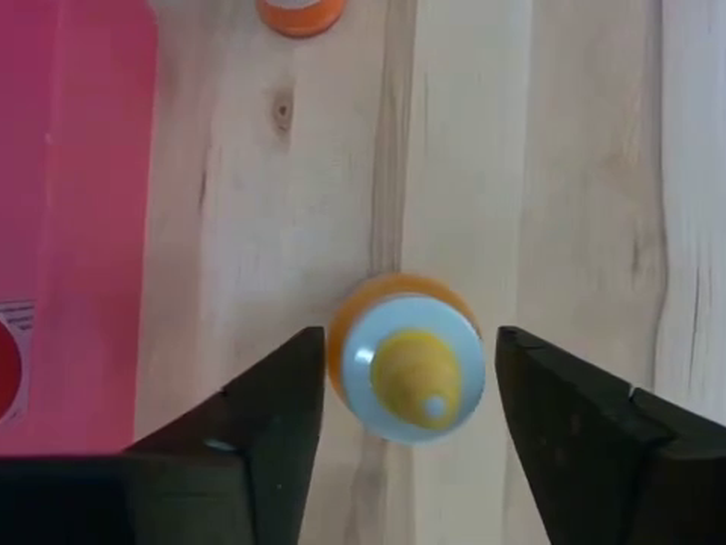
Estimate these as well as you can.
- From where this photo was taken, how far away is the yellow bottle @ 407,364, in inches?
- It's about 3.2 inches away.
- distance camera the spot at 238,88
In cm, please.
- Depth: 18.6 centimetres.
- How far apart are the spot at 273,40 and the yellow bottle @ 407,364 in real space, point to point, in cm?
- Around 15.2 centimetres.
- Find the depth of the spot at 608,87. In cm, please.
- The spot at 608,87 sits about 18.6 centimetres away.
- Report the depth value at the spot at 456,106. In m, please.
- The spot at 456,106 sits about 0.185 metres away.
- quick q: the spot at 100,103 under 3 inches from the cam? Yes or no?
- no
